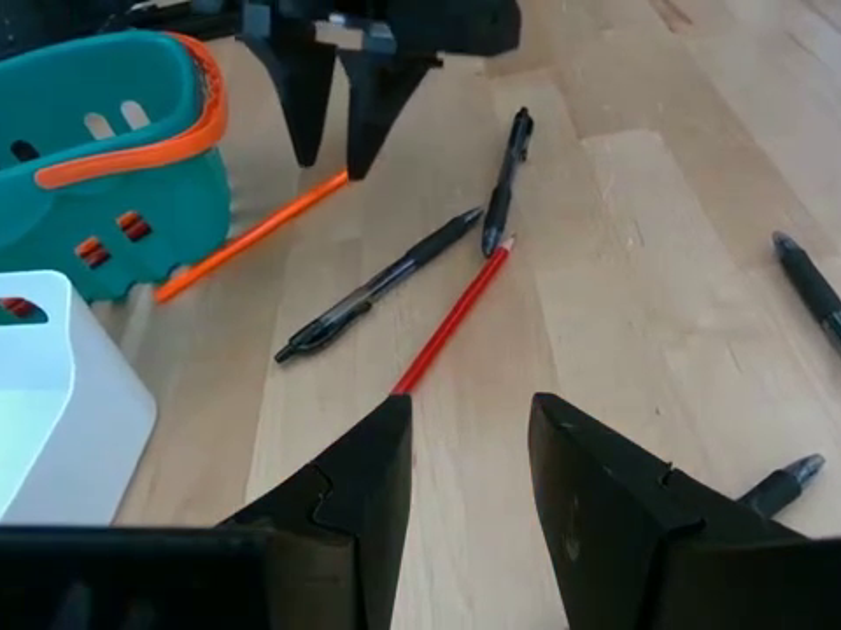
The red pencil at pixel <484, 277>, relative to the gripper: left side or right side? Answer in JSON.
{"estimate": "right"}

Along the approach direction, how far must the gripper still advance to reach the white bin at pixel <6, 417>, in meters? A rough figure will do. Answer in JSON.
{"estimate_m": 0.16}

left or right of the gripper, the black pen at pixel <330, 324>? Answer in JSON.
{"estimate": "left"}

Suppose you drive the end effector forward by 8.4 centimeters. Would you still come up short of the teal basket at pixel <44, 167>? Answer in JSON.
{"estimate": true}

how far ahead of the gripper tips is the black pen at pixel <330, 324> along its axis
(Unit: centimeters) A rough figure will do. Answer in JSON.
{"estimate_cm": 18}

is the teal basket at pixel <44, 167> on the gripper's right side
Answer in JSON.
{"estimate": false}

